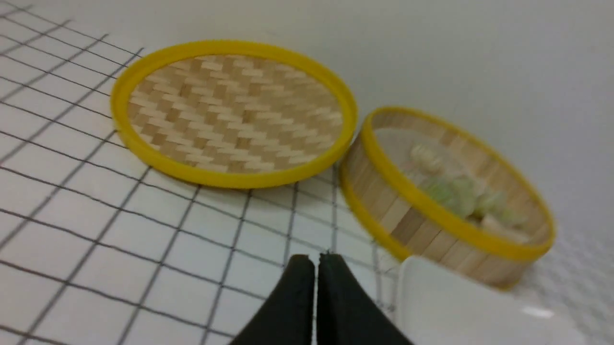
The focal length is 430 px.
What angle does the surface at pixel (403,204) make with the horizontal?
approx. 90°
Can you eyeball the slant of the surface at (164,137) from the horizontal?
approx. 5°
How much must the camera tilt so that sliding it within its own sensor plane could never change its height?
approx. 62°
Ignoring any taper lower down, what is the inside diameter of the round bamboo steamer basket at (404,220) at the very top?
approx. 24.4 centimetres
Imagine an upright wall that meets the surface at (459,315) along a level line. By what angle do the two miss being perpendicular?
approx. 11°
